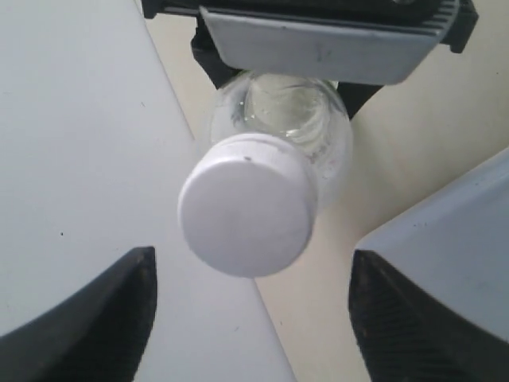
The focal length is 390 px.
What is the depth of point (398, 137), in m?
0.29
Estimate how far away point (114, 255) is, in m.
0.33
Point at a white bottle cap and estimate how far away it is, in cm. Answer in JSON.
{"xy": [269, 218], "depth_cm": 10.4}
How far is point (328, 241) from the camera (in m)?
0.35
